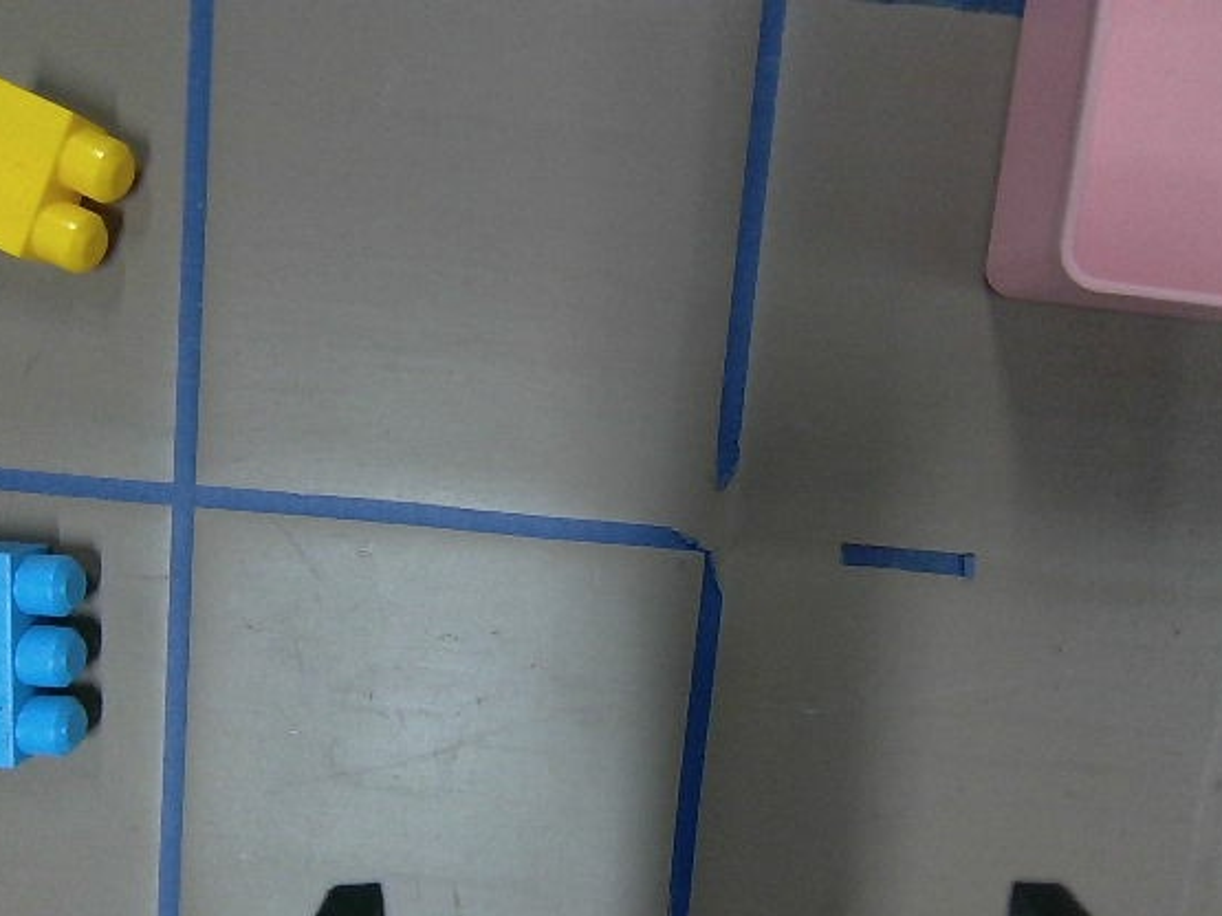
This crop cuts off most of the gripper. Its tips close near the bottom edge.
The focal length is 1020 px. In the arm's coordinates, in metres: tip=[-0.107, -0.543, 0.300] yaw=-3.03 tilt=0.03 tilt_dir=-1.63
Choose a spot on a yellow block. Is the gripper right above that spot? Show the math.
Yellow block: at (29, 155)
Where the gripper would land: (654, 603)
Gap right in the picture ≈ -0.249 m
Gap up in the picture ≈ 0.192 m
Picture right, in the arm's axes = (cos(yaw), sin(yaw)) = (cos(-3.03), sin(-3.03)) = (-0.994, -0.111)
Picture up, in the arm's axes = (-sin(yaw), cos(yaw)) = (0.111, -0.994)
Move = gap right * picture right + gap up * picture up = -0.249 * (-0.994, -0.111) + 0.192 * (0.111, -0.994) = (0.269, -0.163) m
Goal = tip + move = (-0.107, -0.543) + (0.269, -0.163) = (0.162, -0.706) m
Length of the move = sqrt(0.269^2 + (-0.163)^2) = 0.315 m
Lined up (within 0.02 m)? 0.315 >= 0.02, so no
